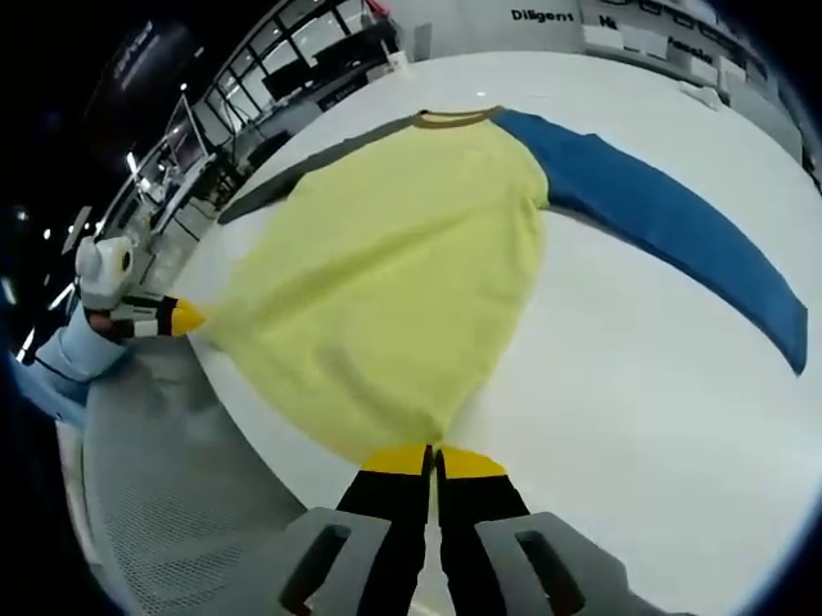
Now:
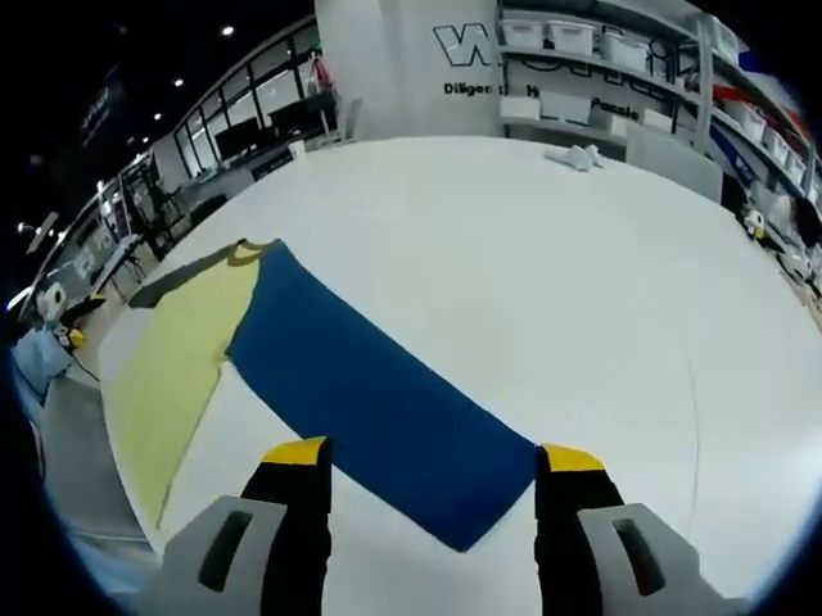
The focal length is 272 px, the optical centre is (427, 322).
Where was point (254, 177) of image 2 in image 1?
[322, 107]
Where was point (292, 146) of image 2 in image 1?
[391, 57]
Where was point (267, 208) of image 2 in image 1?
[419, 94]
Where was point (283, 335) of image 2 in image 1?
[621, 188]
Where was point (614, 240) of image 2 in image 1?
out of view
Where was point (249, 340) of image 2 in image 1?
[577, 188]
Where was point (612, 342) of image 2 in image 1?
out of view
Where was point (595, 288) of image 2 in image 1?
out of view
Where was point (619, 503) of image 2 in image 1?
on the gripper
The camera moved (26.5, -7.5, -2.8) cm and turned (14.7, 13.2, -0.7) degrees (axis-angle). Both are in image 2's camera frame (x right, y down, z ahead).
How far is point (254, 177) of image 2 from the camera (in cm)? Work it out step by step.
Match in image 1: (322, 107)
Lens distortion: too large to triangulate
Depth ≈ 169.8 cm
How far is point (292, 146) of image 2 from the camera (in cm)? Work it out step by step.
Match in image 1: (391, 57)
Lens distortion: too large to triangulate
Depth ≈ 82.6 cm
